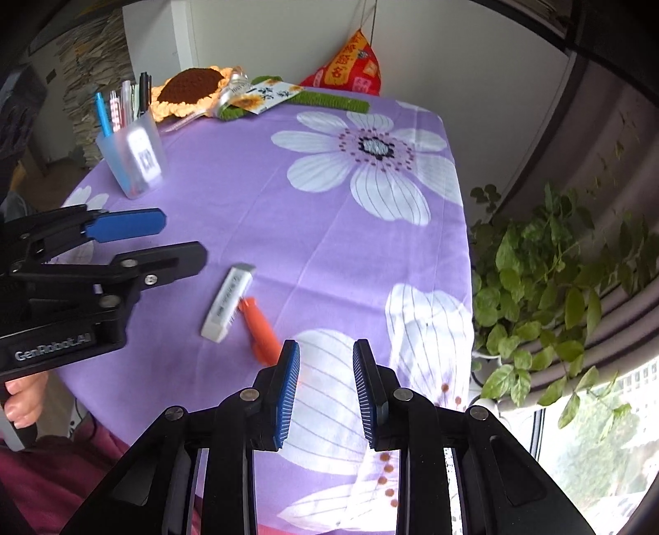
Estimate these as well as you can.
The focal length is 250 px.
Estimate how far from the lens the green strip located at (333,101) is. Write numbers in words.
three hundred twenty-eight millimetres
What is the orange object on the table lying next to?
It is lying next to a small white stick-shaped object.
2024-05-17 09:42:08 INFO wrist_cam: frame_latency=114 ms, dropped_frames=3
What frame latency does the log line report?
114 ms
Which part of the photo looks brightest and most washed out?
The window at the lower right
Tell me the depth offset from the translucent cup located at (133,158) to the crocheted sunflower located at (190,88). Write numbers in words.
ninety-eight millimetres
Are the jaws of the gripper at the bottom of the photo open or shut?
Open
